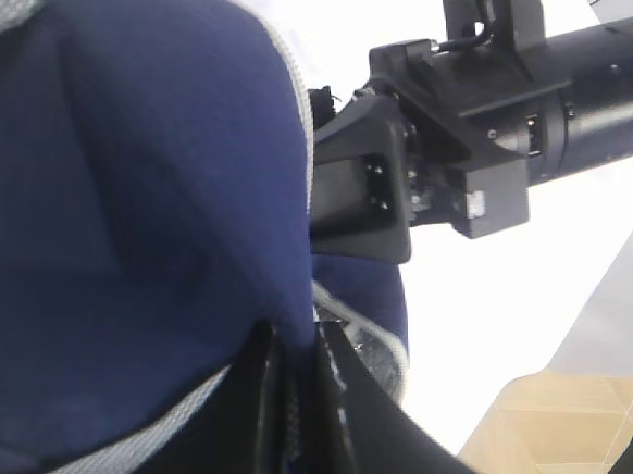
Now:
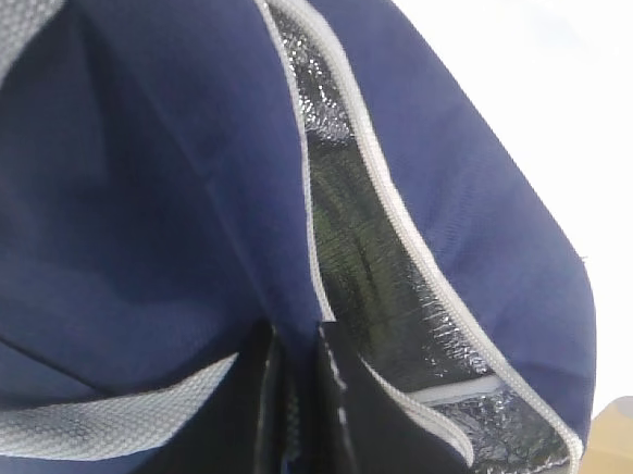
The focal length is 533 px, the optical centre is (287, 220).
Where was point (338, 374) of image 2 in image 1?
on the gripper
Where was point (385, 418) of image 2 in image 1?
on the gripper
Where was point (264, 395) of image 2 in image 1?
on the gripper
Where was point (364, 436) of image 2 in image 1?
on the gripper
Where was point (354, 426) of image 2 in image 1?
on the gripper
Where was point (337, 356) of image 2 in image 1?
on the gripper
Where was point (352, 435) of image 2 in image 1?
on the gripper
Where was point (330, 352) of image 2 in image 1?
on the gripper
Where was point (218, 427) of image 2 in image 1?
on the gripper
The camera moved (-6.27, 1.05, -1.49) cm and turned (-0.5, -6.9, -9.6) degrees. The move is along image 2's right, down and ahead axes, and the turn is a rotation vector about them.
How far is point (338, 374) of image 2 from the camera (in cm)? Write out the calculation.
Same point in image 1: it moves with the camera, so can't triangulate
Depth by eye ≈ 9.2 cm
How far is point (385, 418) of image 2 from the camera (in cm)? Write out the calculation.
Same point in image 1: it moves with the camera, so can't triangulate
Depth by eye ≈ 7.9 cm
